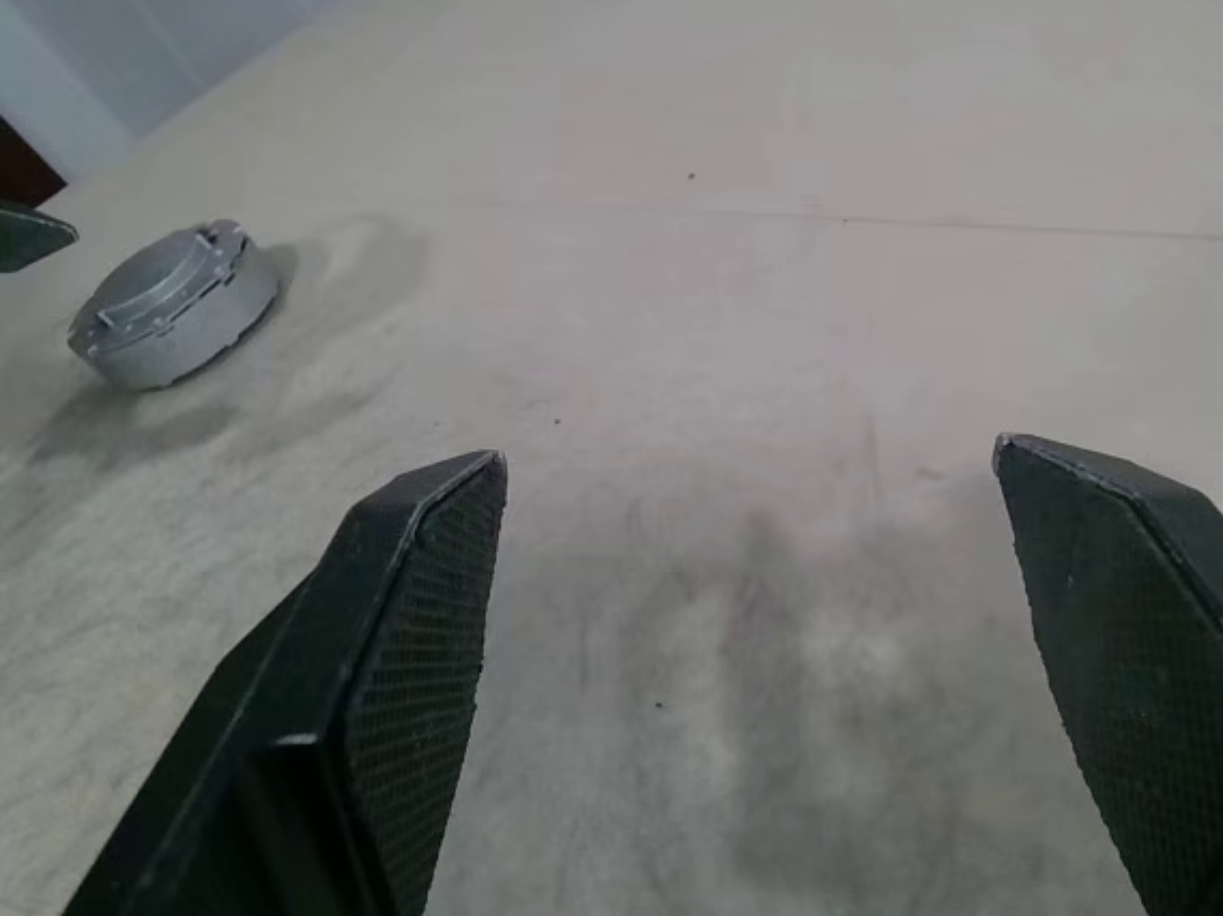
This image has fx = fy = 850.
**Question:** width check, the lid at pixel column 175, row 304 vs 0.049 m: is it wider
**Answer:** yep

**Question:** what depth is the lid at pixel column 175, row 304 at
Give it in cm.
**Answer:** 32.4 cm

